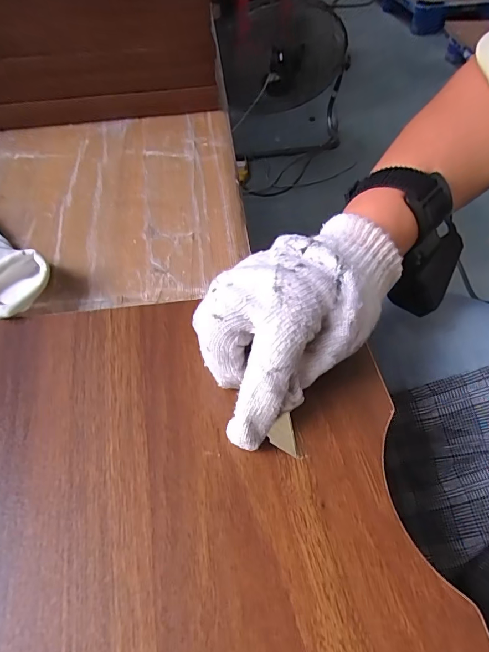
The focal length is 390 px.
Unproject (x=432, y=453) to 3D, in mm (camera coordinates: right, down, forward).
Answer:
(157, 109, 318)

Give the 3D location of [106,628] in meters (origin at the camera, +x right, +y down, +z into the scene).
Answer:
(-0.058, 0.128, 0.157)

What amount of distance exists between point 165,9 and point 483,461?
47.5cm

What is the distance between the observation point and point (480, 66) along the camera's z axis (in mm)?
278

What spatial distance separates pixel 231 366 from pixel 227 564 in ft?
0.31

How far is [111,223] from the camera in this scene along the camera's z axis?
0.34 meters

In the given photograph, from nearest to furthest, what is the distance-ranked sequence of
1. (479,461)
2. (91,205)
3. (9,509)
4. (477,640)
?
(477,640) → (9,509) → (479,461) → (91,205)

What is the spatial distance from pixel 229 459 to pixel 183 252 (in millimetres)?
178

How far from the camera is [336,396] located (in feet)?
0.74

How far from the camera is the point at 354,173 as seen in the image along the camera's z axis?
2012 mm

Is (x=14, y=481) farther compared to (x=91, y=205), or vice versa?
(x=91, y=205)

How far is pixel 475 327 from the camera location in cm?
32.1

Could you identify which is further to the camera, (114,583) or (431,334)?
(431,334)

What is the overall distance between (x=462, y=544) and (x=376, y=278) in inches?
8.41

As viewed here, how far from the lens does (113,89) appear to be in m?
0.43

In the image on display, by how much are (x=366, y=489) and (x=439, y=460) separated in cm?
15.7

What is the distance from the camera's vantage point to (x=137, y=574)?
0.17 m

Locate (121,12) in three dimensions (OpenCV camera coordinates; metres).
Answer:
(-0.110, -0.279, 0.383)

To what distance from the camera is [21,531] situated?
0.587ft

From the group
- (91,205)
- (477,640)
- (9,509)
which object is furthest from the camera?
(91,205)

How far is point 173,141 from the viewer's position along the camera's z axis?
42.7 centimetres
